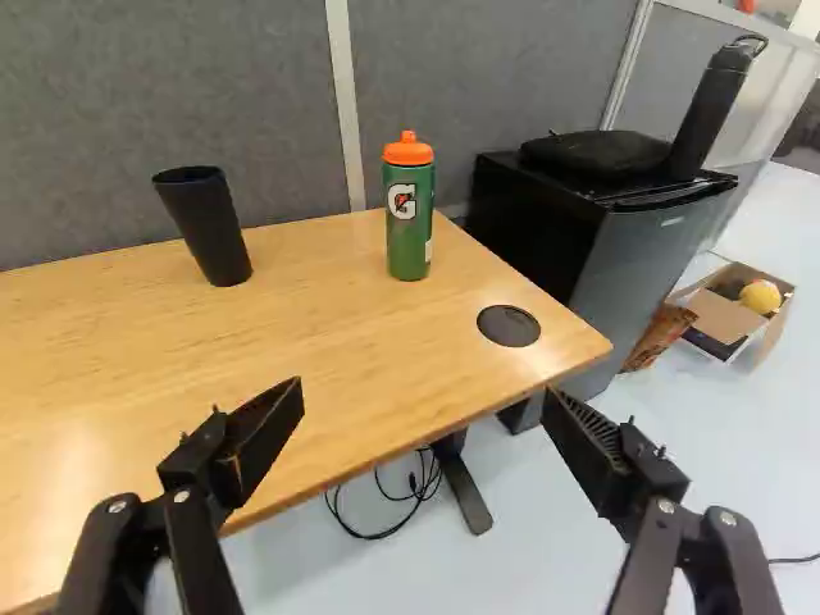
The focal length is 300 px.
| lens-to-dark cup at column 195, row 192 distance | 39.8 cm |
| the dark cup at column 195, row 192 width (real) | 8.1 cm |
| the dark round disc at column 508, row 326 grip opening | 8.9 cm |
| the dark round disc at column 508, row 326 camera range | 44.2 cm |
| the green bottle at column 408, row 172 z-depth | 41.5 cm |
